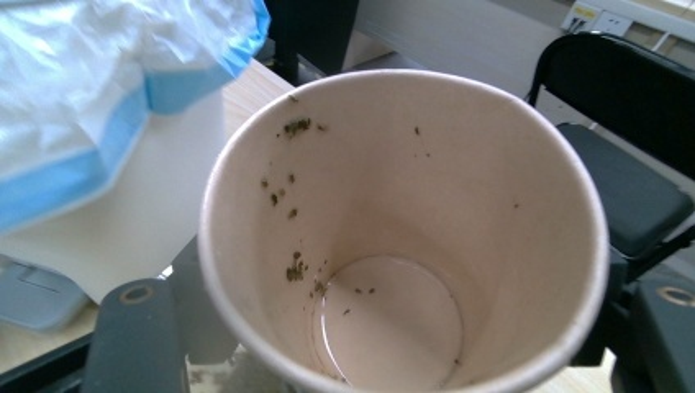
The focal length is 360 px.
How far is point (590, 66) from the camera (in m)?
0.665
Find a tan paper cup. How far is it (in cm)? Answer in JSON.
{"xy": [404, 248], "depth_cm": 15.6}
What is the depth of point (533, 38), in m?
1.205
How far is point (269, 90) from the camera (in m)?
0.542
